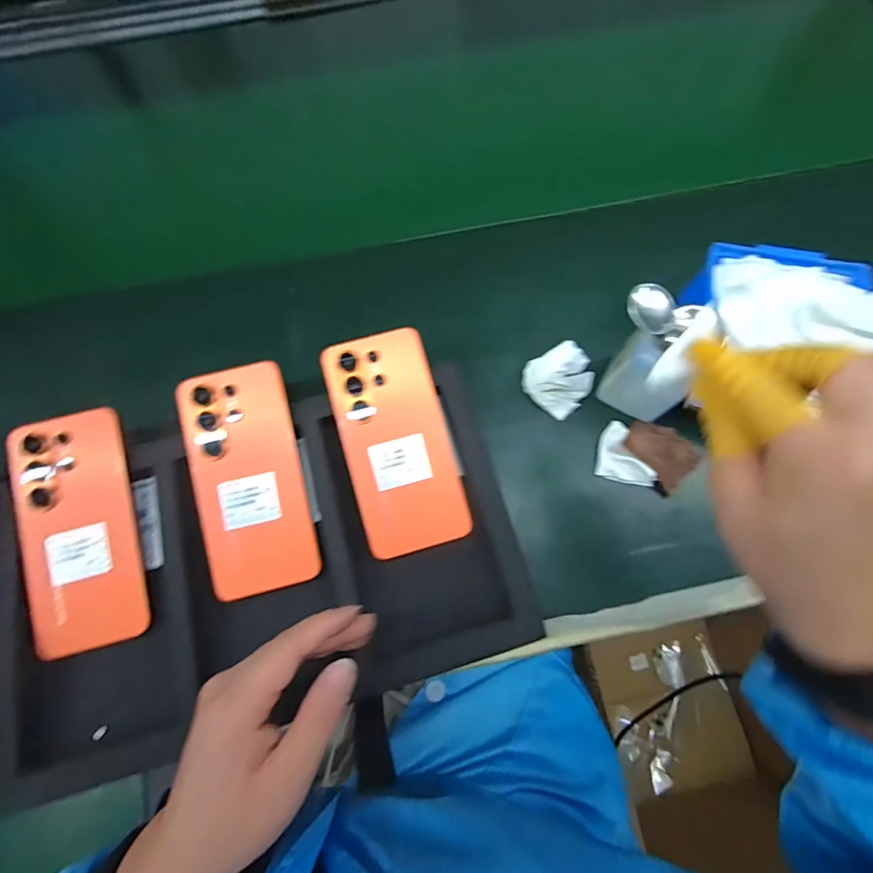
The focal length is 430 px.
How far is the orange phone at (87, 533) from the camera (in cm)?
31.3
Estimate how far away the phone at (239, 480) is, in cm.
32.1
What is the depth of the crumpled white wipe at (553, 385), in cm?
37.3
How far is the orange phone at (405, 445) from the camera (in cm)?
32.9
